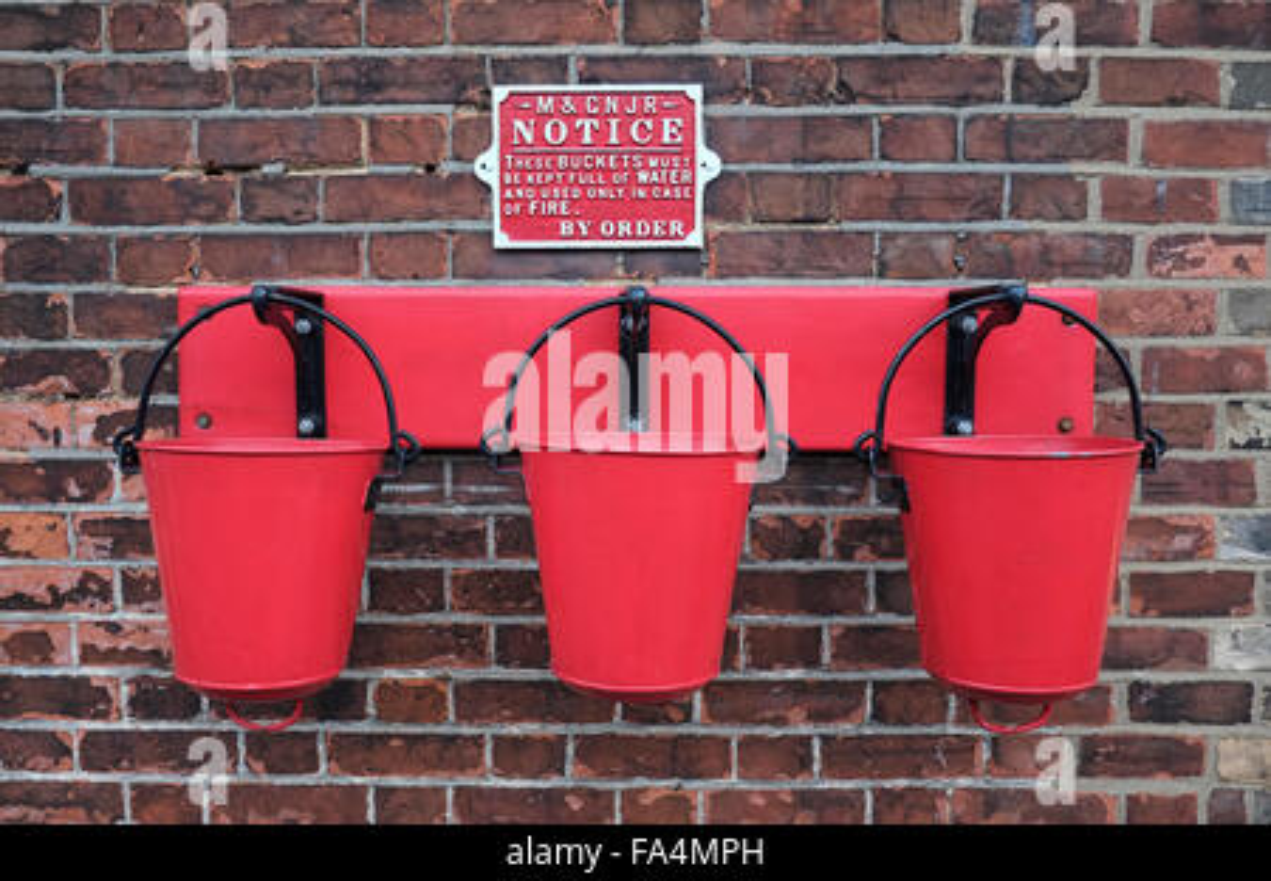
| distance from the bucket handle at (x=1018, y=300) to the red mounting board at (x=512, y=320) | 0.66 metres |
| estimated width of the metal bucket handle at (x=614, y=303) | 0.29 metres |
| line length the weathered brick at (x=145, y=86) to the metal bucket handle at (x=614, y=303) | 0.76 metres |
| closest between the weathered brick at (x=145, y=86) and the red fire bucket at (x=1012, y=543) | The red fire bucket |
